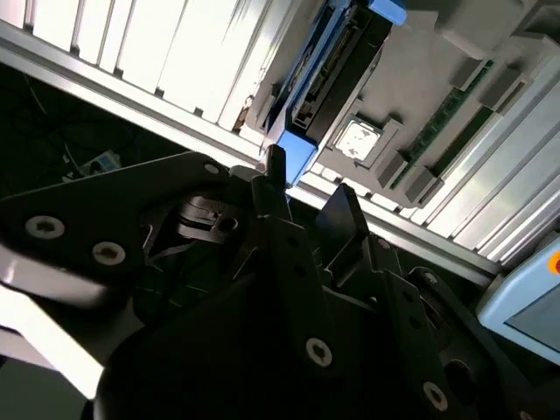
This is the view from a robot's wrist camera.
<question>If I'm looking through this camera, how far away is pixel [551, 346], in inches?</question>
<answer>Somewhere near 17.7 in.</answer>
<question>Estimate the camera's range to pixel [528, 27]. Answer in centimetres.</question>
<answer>I'd say 27.6 cm.</answer>
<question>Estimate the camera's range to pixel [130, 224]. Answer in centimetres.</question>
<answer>The depth is 7.6 cm.</answer>
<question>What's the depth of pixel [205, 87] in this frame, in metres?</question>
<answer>That's 0.321 m.</answer>
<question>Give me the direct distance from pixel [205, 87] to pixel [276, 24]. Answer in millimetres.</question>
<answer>My estimate is 84 mm.</answer>
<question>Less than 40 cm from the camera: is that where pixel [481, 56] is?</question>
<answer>yes</answer>
